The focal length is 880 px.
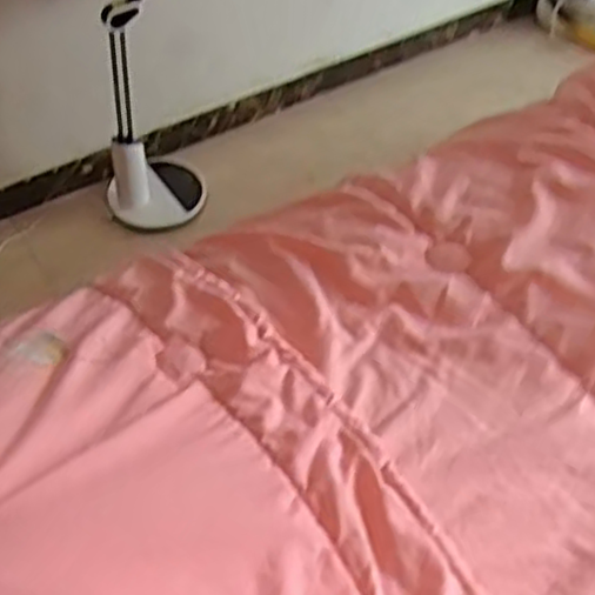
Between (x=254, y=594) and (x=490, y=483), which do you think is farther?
(x=490, y=483)

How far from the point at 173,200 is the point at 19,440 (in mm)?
1099

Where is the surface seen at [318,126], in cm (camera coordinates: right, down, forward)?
(4.5, -37.7, 193.6)

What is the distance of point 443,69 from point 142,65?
31.81 inches

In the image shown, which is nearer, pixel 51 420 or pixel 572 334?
pixel 51 420

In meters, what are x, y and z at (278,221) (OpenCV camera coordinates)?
(-0.025, -0.095, 1.099)

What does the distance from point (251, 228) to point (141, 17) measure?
54.6 centimetres

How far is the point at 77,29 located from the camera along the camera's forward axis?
1531mm

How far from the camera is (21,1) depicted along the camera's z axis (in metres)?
1.416

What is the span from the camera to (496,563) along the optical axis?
2.548 feet

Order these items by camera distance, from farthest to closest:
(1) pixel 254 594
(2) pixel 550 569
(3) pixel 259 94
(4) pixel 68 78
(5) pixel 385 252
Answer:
(3) pixel 259 94 → (4) pixel 68 78 → (5) pixel 385 252 → (2) pixel 550 569 → (1) pixel 254 594

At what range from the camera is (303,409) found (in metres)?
0.817

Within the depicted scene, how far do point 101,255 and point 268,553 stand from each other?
110.4 cm

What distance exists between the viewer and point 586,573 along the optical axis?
31.26 inches

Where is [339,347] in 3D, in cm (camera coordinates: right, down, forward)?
(4.4, 5.3, 94.5)

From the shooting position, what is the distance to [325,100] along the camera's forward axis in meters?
1.977

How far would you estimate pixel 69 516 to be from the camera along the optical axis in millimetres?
623

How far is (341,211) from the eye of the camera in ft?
3.600

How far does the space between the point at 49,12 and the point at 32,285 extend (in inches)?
19.62

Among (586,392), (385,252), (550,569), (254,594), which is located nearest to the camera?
(254,594)

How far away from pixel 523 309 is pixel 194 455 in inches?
17.97

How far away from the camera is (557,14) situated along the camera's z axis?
82.00 inches

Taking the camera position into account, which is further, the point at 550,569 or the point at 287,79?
the point at 287,79
